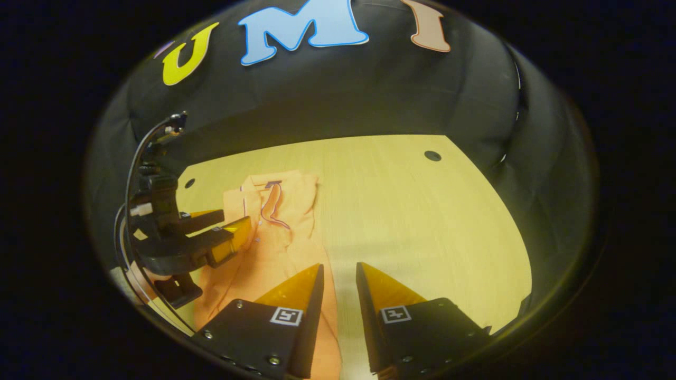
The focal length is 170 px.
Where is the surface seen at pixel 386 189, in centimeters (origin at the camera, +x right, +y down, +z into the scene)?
(11.0, -1.3, 38.0)

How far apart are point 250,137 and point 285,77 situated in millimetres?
286

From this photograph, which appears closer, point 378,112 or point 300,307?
point 300,307

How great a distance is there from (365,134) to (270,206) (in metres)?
0.430

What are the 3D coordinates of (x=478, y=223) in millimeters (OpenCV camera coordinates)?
(310, 74, 276)

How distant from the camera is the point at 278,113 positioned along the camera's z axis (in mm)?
465

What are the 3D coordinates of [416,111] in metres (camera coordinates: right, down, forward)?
(0.266, -0.320, 0.471)

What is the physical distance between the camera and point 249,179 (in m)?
0.423

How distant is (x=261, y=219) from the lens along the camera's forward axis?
0.331 m

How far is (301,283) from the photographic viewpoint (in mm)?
108

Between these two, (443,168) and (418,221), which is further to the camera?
(443,168)

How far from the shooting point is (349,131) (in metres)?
0.553

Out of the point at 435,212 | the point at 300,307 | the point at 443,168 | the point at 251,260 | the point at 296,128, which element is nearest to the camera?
the point at 300,307

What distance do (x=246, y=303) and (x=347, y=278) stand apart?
0.656 ft

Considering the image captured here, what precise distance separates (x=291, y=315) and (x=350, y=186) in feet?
1.146

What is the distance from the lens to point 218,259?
0.166m

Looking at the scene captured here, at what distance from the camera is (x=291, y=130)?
529mm

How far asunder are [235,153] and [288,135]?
26.3 cm

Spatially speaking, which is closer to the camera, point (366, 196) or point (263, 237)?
point (263, 237)

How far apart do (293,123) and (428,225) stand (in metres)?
0.516

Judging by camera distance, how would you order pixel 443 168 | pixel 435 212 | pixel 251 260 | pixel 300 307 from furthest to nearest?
1. pixel 443 168
2. pixel 435 212
3. pixel 251 260
4. pixel 300 307

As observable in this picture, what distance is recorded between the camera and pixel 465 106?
0.388m

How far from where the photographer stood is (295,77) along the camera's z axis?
1.186 feet
